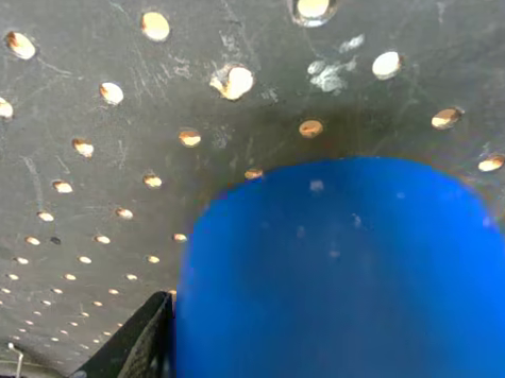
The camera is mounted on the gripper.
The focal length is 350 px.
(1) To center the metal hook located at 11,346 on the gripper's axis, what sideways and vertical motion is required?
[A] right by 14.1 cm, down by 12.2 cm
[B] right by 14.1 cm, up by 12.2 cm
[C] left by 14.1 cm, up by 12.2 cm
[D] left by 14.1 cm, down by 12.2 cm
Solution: D
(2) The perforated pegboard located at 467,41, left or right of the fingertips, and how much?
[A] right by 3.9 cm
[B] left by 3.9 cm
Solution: A
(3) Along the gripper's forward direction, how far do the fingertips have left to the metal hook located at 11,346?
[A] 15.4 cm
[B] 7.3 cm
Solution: B
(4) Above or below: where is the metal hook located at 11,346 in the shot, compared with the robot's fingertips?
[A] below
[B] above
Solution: A
